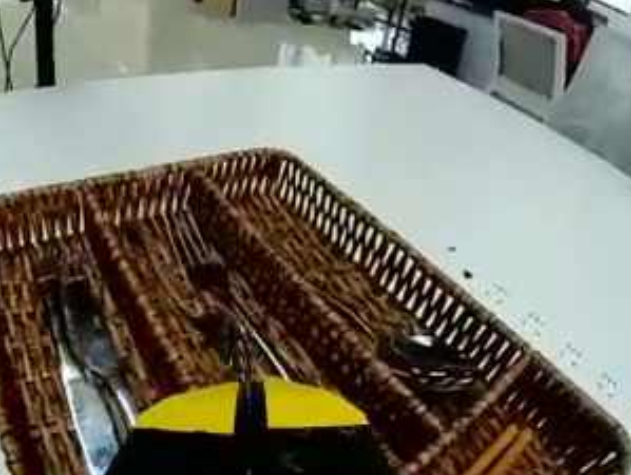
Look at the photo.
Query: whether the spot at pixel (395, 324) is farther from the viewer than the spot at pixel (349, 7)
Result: no
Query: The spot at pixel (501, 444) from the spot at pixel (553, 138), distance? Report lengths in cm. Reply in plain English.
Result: Estimated: 71.1 centimeters.
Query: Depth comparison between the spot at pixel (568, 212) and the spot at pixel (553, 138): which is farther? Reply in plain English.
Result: The spot at pixel (553, 138) is further away.
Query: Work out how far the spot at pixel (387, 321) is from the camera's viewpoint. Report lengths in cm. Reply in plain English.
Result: 29.4 centimeters, roughly.
